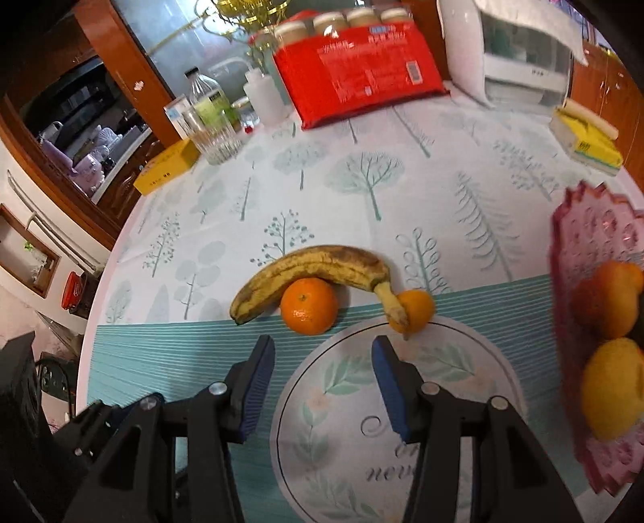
The larger orange is roughly 4.5 cm across.
The Euclidean distance from the larger orange located at column 308, row 305 to the small orange fruit located at column 416, row 309 measures 7.7 cm.
From the viewpoint of this photo, the small orange fruit is 15.9 cm away.
The larger orange has a depth from the camera of 17.7 cm.
